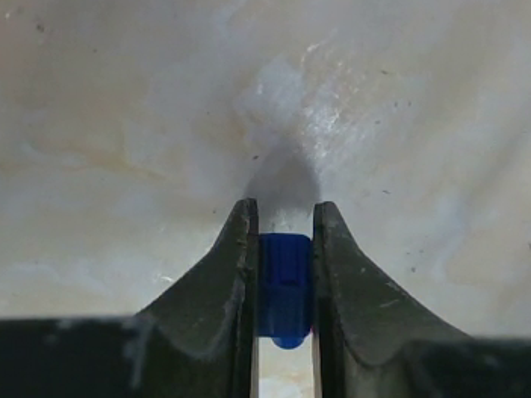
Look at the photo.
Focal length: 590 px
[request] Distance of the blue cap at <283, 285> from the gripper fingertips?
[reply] About 2.7 centimeters.
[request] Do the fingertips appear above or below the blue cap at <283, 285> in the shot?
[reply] Above.
